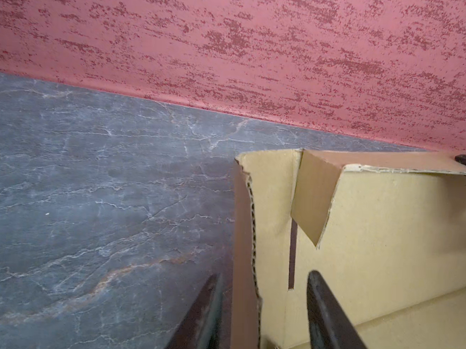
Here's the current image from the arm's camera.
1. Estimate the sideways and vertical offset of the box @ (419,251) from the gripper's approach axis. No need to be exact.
142 millimetres right and 87 millimetres down
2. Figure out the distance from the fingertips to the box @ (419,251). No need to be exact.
roughly 190 millimetres
